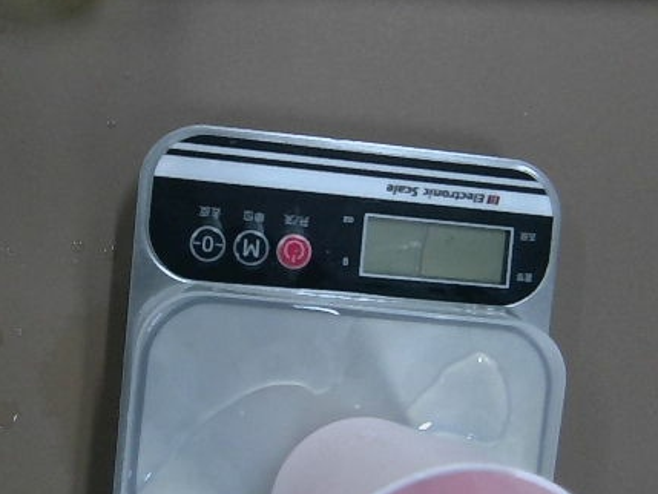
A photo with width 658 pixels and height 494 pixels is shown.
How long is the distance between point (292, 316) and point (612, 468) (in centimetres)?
15.8

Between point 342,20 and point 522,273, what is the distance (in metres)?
0.11

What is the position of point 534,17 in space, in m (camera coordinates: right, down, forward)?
(0.077, -0.087, 0.280)

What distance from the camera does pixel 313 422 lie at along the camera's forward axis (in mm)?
227

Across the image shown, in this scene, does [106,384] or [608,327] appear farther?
[608,327]

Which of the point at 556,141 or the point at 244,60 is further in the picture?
the point at 556,141

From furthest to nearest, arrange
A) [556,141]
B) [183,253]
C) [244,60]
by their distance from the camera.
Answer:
[556,141], [244,60], [183,253]

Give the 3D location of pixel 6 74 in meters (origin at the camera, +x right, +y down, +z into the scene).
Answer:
(-0.110, -0.059, 0.237)

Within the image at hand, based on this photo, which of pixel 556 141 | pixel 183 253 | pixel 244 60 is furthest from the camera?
pixel 556 141

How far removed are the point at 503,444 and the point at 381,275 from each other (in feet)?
0.23

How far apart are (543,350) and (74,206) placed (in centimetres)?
16.8

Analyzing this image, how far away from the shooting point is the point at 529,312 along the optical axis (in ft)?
0.85

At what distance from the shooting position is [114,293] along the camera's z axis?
0.25 m

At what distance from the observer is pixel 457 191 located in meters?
0.25

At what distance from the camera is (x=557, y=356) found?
0.807 feet

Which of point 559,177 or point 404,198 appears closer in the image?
point 404,198

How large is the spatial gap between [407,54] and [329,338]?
11.2 centimetres

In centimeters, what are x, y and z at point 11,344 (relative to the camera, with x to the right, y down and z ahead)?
(-11.0, 3.4, 23.9)

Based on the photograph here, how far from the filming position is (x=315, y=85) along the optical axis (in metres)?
0.26

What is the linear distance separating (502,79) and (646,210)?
0.08 metres

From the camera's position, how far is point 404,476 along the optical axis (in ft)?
0.49

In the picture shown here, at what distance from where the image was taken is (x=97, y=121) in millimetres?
244

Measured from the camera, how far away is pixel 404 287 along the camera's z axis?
9.81 inches
